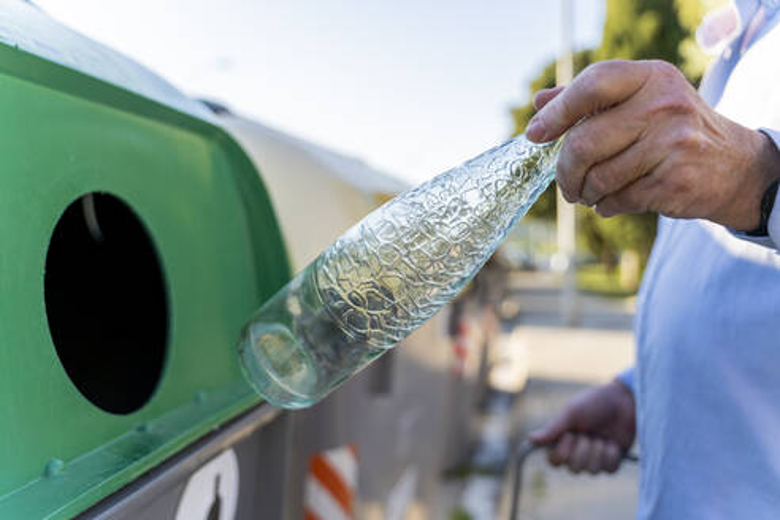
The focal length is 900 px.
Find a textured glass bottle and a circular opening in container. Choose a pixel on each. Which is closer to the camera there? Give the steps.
Textured glass bottle: at (389, 273), depth ≈ 55.1 cm
Circular opening in container: at (107, 303), depth ≈ 72.9 cm
Depths: 55.1 < 72.9
Closer to the camera: textured glass bottle
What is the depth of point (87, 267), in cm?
73.1
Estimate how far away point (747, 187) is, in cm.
47.4
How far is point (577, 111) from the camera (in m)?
0.454
